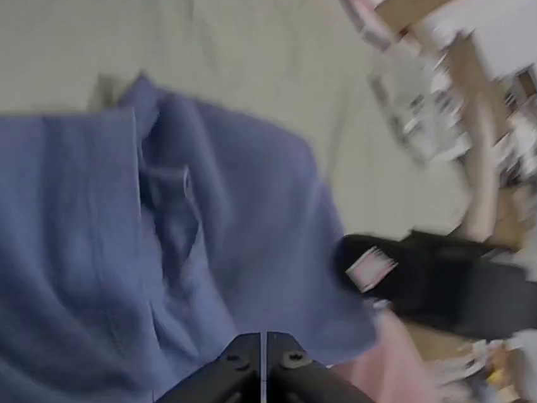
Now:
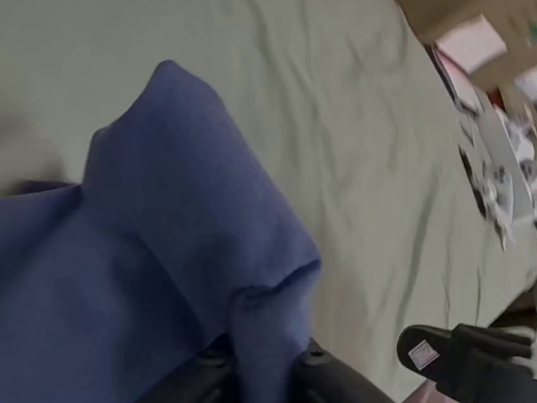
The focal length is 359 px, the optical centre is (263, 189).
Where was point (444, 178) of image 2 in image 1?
[356, 98]
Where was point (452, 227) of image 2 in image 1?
[370, 150]
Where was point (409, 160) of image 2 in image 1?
[313, 71]
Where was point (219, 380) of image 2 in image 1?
on the gripper
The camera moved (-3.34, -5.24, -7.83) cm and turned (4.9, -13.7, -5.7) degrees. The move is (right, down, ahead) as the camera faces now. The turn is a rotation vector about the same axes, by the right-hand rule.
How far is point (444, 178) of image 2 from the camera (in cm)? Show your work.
Match in image 1: (356, 98)
Lens distortion: too large to triangulate
Depth by eye ≈ 51.7 cm
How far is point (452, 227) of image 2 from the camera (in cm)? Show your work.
Match in image 1: (370, 150)
Lens distortion: too large to triangulate
Depth by eye ≈ 47.9 cm
